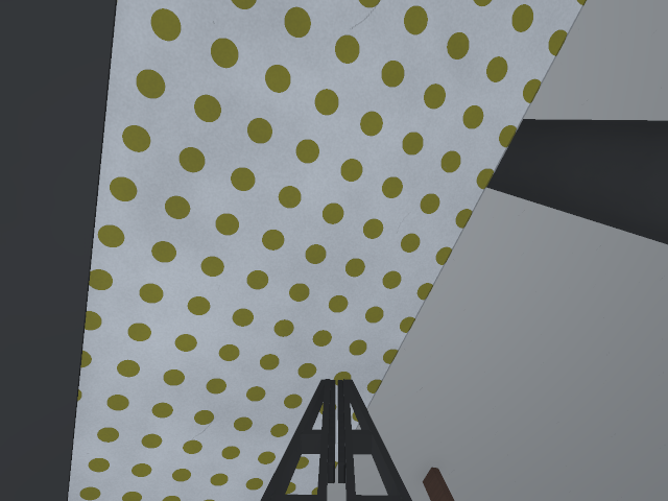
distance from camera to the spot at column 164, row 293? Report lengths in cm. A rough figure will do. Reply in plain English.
The camera is 13 cm from the spot at column 164, row 293.
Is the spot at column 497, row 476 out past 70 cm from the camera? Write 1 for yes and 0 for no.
1
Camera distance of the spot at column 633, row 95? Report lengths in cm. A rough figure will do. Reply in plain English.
Maybe 103 cm.
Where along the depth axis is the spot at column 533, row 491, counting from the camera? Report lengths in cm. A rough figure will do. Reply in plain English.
Somewhere near 161 cm.
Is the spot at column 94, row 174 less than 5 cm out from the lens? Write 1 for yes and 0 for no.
0
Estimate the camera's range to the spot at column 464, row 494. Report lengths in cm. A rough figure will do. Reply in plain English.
Its depth is about 152 cm.
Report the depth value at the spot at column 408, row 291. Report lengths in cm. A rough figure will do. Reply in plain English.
Estimated at 15 cm.
